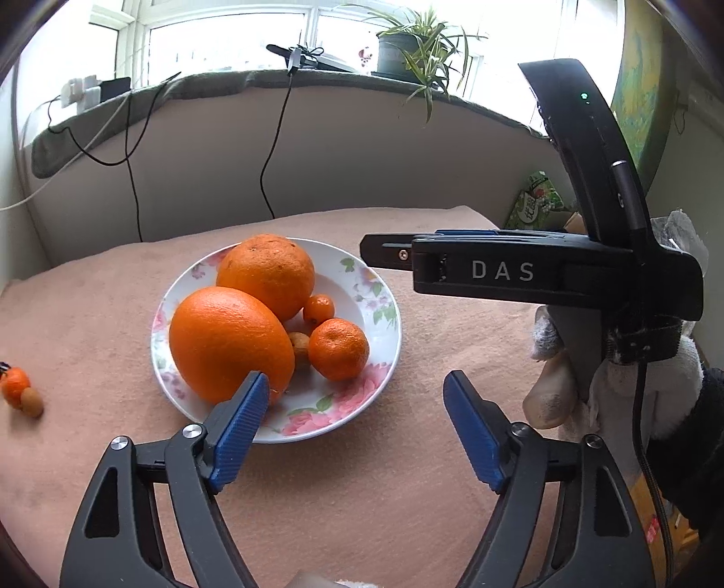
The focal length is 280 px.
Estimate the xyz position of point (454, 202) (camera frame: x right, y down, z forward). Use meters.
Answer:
(0.234, -0.237, 0.611)

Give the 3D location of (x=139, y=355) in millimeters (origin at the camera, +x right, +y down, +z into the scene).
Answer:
(-173, 44, 169)

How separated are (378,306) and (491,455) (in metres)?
0.149

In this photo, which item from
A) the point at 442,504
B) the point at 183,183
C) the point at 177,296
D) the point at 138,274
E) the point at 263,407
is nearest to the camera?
the point at 263,407

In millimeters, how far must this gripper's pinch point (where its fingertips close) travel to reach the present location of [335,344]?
29

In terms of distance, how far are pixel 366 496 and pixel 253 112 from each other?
463 millimetres

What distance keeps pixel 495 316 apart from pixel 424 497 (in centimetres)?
18.6

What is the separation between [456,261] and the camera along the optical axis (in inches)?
3.36

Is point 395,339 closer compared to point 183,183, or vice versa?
point 395,339

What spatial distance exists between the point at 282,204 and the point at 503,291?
43.6 centimetres

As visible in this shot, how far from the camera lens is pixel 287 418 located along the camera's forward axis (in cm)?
14.3

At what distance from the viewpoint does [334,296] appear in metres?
0.227

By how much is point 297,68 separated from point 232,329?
389 mm

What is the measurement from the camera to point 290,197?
44.3cm

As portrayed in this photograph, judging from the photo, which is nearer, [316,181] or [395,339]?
[395,339]

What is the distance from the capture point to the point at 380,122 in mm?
410

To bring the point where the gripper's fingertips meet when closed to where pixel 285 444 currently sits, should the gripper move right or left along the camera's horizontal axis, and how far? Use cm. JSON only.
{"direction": "left", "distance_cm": 4.2}

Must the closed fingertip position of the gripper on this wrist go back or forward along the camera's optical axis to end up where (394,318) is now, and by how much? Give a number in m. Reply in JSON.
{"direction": "forward", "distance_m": 0.064}

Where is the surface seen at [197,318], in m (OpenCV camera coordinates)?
(-0.078, 0.009, 0.120)

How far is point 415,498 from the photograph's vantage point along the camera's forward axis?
5.17 inches

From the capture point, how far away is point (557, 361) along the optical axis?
0.326ft

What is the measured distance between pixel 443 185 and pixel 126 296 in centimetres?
60.5

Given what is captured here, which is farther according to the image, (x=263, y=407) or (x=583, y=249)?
(x=263, y=407)

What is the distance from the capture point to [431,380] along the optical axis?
195 mm

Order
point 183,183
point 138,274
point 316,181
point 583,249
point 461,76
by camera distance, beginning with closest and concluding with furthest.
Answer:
1. point 583,249
2. point 138,274
3. point 183,183
4. point 316,181
5. point 461,76

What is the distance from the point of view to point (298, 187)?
0.437 metres

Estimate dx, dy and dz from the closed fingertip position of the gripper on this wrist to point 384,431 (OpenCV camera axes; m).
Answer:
(0.018, 0.048, 0.031)
